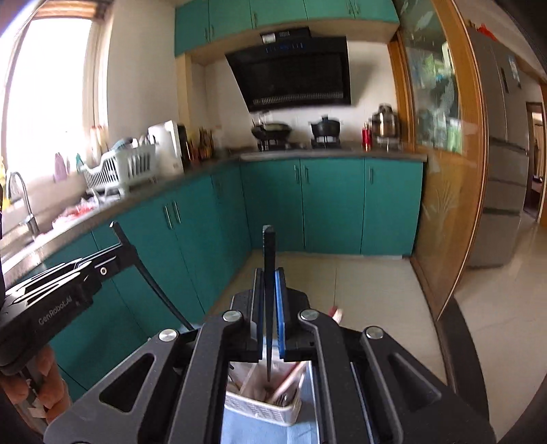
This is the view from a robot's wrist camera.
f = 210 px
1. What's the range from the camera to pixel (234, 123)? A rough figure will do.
1.8 metres
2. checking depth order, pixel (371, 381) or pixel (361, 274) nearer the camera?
pixel (371, 381)
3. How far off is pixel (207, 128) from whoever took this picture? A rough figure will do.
1.8 metres
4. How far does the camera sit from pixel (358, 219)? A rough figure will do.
1.4 metres
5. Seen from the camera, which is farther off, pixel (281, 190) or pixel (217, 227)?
pixel (281, 190)
